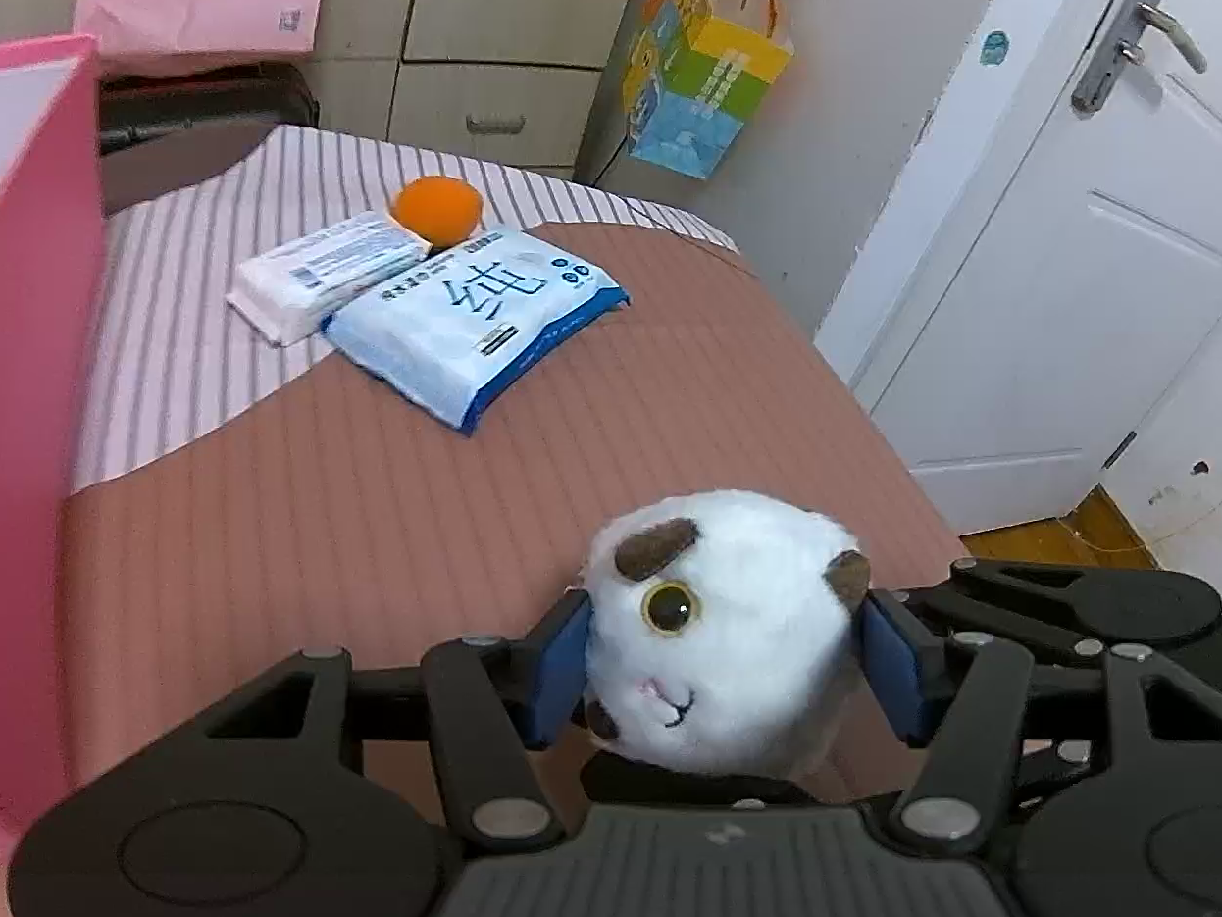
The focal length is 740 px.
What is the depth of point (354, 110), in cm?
89.1
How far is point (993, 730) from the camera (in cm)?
7.5
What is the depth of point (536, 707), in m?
0.10
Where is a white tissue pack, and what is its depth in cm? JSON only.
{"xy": [448, 332], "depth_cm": 27.4}
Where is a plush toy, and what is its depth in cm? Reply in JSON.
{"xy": [721, 664], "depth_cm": 13.6}
